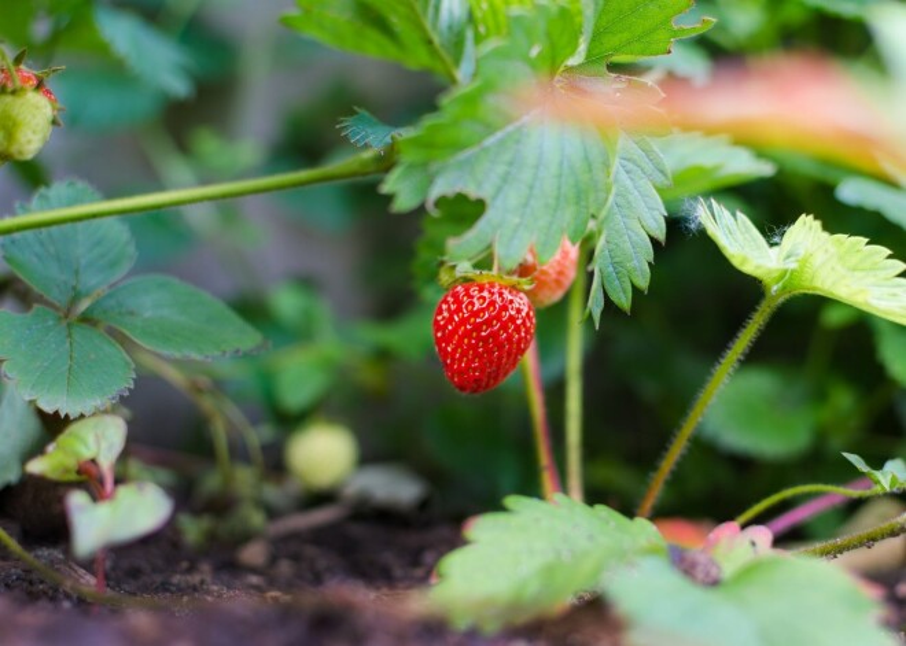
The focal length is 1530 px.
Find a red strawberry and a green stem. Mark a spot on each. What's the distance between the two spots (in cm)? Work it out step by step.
Red strawberry: pixel (482, 333), depth ≈ 30.0 cm
Green stem: pixel (575, 383), depth ≈ 36.5 cm
Difference in the image plane ≈ 2.7 cm
Depth difference = 36.5 − 30.0 = 6.5 cm
Distance = √(difference in the image plane² + depth difference²) = √(2.7² + 6.5²) = 7.0 cm
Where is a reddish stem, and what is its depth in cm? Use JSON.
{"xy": [541, 424], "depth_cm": 35.5}
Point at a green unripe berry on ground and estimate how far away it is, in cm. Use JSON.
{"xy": [321, 456], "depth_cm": 43.4}
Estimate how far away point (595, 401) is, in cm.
52.8
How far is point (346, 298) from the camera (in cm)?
57.7
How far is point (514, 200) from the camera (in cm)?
28.1
